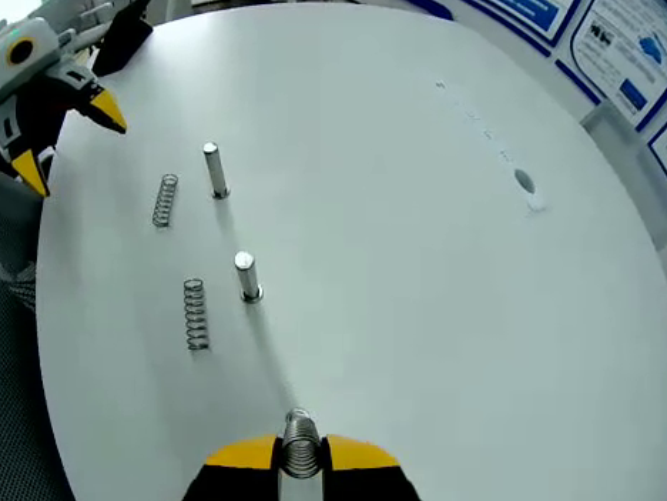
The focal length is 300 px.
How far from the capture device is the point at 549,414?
0.690 ft

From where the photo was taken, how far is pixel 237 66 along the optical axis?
0.37 meters

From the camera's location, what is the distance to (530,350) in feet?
0.78

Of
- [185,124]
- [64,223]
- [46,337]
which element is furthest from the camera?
[185,124]

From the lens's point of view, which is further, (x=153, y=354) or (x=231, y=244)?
(x=231, y=244)

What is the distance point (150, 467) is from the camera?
0.14 metres

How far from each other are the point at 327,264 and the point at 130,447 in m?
0.21

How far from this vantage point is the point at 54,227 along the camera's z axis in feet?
0.70

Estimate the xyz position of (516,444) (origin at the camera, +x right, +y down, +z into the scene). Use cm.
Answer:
(17.3, 16.4, 19.3)

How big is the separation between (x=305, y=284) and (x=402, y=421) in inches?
5.04

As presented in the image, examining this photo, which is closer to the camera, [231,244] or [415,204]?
[231,244]

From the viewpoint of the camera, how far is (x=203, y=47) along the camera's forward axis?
15.94 inches

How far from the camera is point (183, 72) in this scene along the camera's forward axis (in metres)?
0.36

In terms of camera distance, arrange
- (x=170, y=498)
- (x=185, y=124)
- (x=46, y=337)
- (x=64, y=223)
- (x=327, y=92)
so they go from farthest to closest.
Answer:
(x=327, y=92)
(x=185, y=124)
(x=64, y=223)
(x=46, y=337)
(x=170, y=498)

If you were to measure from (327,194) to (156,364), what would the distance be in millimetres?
203

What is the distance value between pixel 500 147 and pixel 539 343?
0.922 ft

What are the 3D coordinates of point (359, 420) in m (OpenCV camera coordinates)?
(0.021, 0.118, 0.187)

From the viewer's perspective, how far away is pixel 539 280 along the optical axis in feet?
0.92

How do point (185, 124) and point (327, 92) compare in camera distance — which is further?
point (327, 92)

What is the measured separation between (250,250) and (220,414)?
0.13 metres

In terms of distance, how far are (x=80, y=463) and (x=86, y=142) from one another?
36.7cm

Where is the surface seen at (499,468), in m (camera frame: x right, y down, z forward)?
(0.152, 0.179, 0.181)

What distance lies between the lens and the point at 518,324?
9.76 inches
